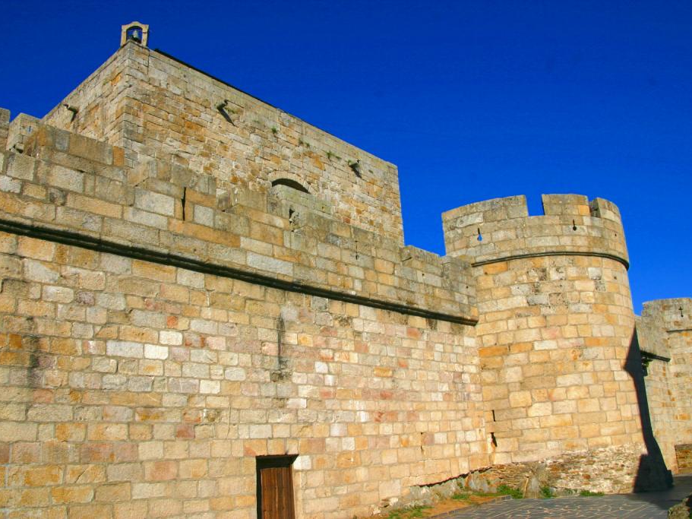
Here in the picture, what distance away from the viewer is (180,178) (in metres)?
7.24

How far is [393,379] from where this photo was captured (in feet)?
30.3

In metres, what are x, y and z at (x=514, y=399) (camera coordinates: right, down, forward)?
(2.58, 2.14, 10.69)

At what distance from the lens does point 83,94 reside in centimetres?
1176

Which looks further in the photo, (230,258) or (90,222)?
(230,258)

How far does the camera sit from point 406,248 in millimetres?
10168

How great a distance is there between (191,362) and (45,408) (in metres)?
1.51

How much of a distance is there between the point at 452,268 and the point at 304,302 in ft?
11.9

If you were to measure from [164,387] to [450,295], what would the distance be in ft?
17.9

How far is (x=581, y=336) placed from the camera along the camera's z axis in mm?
10726

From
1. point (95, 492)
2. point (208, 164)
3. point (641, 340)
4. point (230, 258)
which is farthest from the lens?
point (641, 340)

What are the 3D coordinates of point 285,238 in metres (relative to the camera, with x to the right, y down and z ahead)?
(-0.71, -0.24, 8.23)

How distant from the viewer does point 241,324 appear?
740 cm

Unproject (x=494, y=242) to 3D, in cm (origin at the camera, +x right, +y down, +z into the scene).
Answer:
(243, -29, 1146)

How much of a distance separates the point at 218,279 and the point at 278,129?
645 cm

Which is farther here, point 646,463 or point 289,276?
point 646,463

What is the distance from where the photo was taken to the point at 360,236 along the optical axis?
9.39 meters

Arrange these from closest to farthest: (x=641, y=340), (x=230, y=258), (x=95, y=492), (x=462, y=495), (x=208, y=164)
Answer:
1. (x=95, y=492)
2. (x=230, y=258)
3. (x=462, y=495)
4. (x=208, y=164)
5. (x=641, y=340)

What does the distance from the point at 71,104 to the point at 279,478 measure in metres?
8.00

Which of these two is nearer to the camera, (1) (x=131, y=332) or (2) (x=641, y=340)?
(1) (x=131, y=332)

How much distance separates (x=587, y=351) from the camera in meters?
10.6

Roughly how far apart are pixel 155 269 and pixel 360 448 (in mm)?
3395

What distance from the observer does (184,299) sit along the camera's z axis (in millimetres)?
6926
